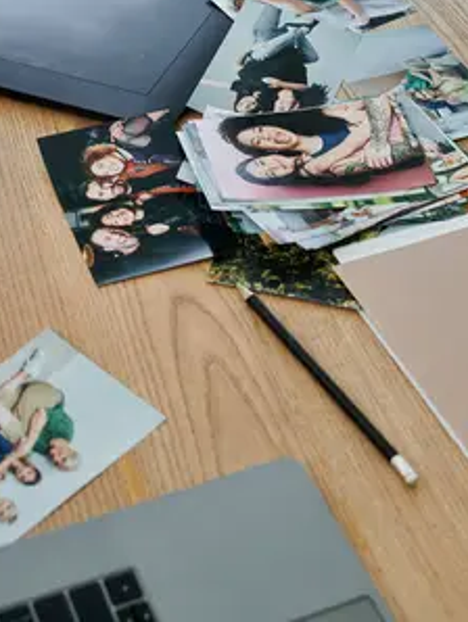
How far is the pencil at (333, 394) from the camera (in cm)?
77.7
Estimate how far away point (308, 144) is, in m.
0.955
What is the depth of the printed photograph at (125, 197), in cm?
93.5
